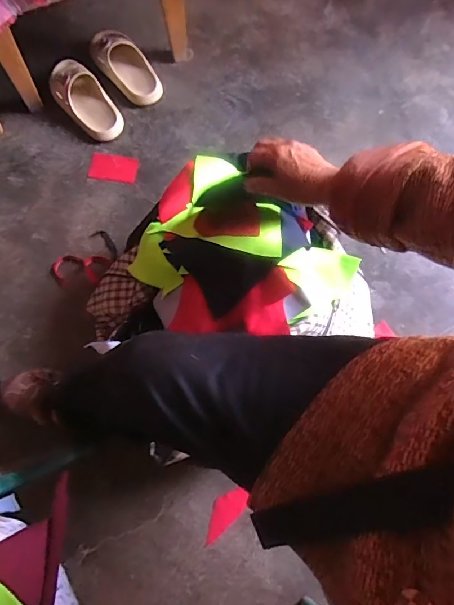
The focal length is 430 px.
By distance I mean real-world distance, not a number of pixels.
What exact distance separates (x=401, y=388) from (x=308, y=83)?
32.55 inches

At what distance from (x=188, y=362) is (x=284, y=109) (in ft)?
2.506

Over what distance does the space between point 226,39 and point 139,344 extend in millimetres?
905

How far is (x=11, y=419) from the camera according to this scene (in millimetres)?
755

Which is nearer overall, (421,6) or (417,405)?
(417,405)

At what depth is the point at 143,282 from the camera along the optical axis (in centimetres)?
65.4

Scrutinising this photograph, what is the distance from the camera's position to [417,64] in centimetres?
97.1

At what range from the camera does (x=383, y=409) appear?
1.165 ft

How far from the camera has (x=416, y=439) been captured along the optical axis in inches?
11.59

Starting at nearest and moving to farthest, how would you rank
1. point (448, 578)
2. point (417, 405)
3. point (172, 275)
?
1. point (448, 578)
2. point (417, 405)
3. point (172, 275)

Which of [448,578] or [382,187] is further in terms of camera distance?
[382,187]

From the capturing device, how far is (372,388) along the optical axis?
364 millimetres

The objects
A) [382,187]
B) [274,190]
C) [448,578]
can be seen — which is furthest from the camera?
[274,190]

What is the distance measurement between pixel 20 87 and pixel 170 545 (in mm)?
931

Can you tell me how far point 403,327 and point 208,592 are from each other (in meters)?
0.559

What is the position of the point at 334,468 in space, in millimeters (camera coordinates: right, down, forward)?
(88, 136, 353)

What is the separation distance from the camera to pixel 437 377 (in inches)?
14.18

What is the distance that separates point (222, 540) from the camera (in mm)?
697

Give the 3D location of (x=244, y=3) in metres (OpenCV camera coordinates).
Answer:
(0.042, -0.728, 1.049)

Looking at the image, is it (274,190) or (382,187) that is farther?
(274,190)

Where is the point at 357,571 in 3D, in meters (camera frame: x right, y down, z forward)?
(0.088, 0.181, 0.290)

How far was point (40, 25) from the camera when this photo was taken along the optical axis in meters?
1.048

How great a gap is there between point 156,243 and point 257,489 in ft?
1.261
